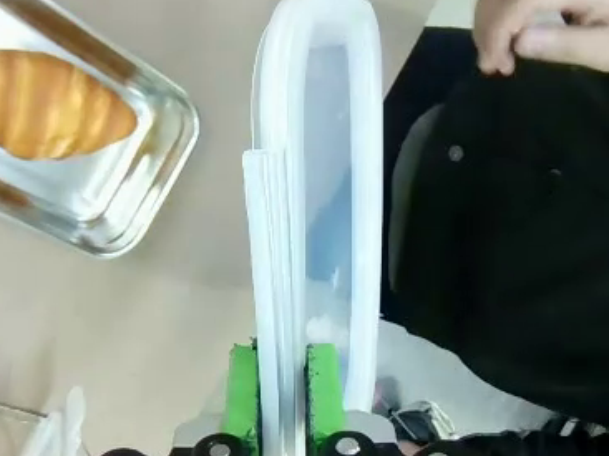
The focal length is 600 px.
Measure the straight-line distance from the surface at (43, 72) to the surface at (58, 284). 169 millimeters
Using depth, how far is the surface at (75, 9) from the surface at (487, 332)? 433 millimeters
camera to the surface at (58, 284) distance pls 428 millimeters
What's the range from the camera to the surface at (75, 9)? 371 millimeters
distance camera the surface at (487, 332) 525 millimeters
